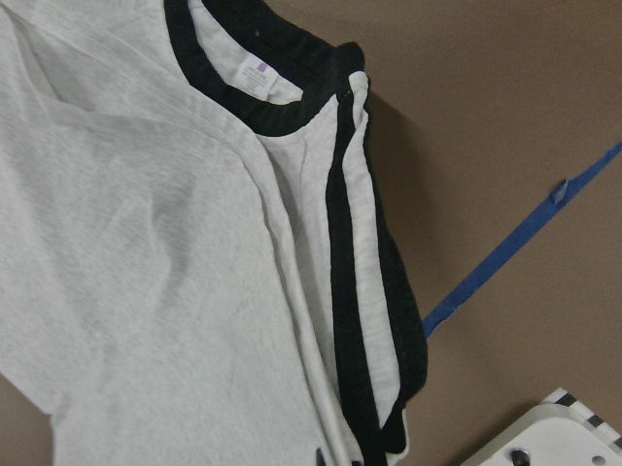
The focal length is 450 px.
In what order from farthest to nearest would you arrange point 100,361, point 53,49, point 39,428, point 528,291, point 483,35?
point 39,428
point 100,361
point 53,49
point 528,291
point 483,35

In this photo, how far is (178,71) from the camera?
0.894 ft

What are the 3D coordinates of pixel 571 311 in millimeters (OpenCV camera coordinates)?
(150, 46, 259)

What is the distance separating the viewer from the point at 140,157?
0.276 meters

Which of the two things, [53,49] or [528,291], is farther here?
[53,49]

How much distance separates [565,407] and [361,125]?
0.695ft

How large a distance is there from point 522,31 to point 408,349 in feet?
0.587

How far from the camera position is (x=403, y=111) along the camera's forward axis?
0.859 ft

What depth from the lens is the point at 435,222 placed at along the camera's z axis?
270mm

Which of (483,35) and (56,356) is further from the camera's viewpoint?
(56,356)

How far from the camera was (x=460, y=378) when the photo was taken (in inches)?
11.28

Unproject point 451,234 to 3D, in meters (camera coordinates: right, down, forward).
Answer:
(0.083, 0.002, 0.269)

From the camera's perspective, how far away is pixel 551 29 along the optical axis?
9.23 inches

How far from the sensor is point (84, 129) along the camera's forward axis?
28.3 cm

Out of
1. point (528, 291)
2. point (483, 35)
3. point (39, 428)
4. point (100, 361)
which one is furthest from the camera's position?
point (39, 428)

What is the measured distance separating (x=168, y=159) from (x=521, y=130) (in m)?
0.204

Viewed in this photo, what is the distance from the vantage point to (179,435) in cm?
31.0

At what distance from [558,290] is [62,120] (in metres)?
0.319

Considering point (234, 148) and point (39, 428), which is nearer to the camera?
point (234, 148)

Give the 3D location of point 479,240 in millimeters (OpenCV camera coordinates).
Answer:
(99, 5, 265)

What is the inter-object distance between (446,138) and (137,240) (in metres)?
0.201

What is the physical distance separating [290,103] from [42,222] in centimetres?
19.0

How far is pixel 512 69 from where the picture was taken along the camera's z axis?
24.3cm
